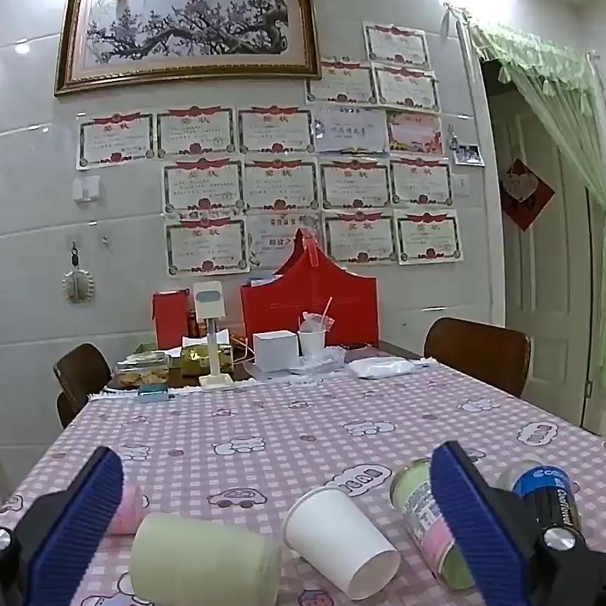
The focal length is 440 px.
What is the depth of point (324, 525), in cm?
32.8
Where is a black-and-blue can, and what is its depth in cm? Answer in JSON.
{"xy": [550, 495], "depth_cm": 30.0}
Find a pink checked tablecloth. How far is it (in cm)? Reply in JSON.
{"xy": [272, 425], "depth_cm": 71.8}
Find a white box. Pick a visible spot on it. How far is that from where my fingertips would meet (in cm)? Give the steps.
Where the fingertips would meet: pixel (273, 445), depth ≈ 13.1 cm
White box: pixel (275, 351), depth ≈ 110.3 cm
Forward = object depth - fingertip depth = 110.3 - 13.1 = 97.2 cm
Right of the fingertips ≈ 0.3 cm
Down from the fingertips ≈ 1.4 cm
Total distance = √(forward² + right² + down²) = √(97.2² + 0.3² + 1.4²) = 97.2 cm
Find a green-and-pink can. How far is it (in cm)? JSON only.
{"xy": [426, 524], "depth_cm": 32.2}
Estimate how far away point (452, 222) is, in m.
1.564
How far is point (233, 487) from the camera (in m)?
0.517
